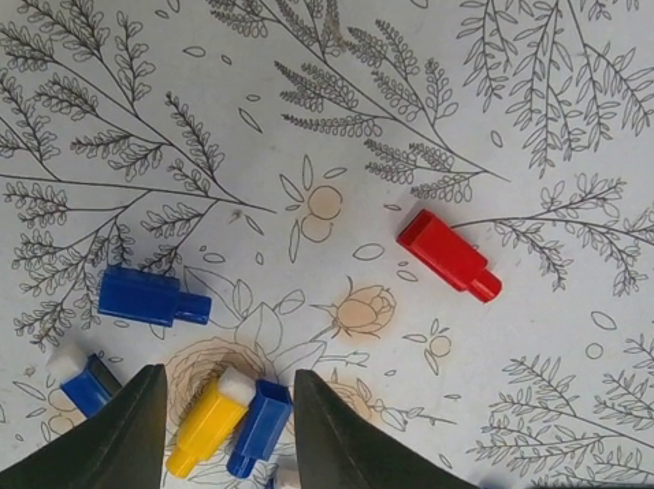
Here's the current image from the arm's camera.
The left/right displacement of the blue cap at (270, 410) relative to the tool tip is 0.011 meters to the right.
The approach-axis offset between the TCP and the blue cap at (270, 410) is 0.014 meters.
